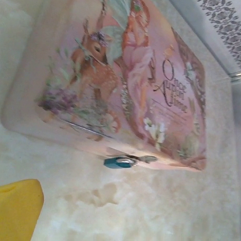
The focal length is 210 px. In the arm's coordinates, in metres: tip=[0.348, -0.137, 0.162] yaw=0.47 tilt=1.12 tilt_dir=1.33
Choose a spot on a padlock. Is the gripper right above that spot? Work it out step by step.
Padlock: pixel (118, 162)
Going straight down, the gripper lands at: (8, 184)
Offset right in the image: about 0.093 m
Offset up in the image: about 0.024 m
Image right, in the arm's axes = (cos(yaw), sin(yaw)) = (cos(0.47), sin(0.47)) = (0.892, 0.453)
Image up, in the arm's axes = (-sin(yaw), cos(yaw)) = (-0.453, 0.892)
Move = offset right * image right + offset up * image up = 0.093 * (0.892, 0.453) + 0.024 * (-0.453, 0.892) = (0.072, 0.064) m
Target = tip + move = (0.348, -0.137) + (0.072, 0.064) = (0.420, -0.073) m
Distance to move = sqrt(0.072^2 + 0.064^2) = 0.096 m
Lined up (within 0.02 m)? 0.096 >= 0.02, so no
